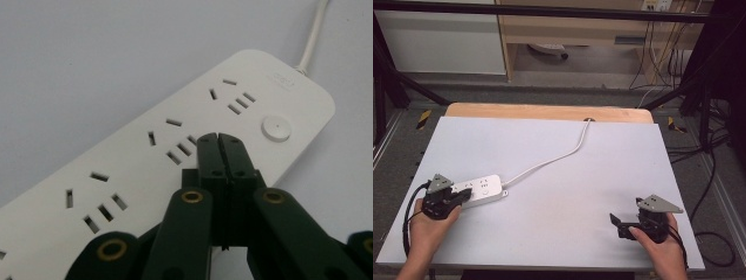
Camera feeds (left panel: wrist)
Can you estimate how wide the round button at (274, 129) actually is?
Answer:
1.4 cm
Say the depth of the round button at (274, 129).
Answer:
12.5 cm
